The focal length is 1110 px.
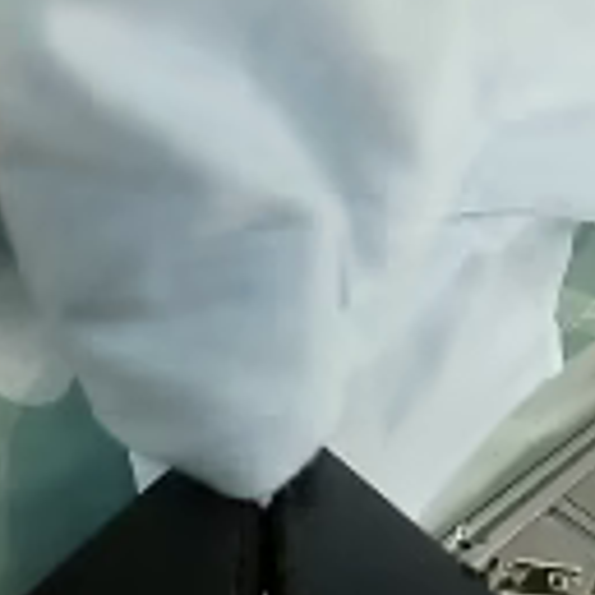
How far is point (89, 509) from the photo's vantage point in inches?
7.88

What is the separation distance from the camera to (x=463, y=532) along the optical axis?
38.5 cm

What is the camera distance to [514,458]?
0.391 m

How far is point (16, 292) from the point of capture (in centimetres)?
15.9

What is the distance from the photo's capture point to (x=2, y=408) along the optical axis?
0.557ft

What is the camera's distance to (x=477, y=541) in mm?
391

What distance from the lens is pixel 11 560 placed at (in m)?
0.190

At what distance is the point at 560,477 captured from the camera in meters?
0.426
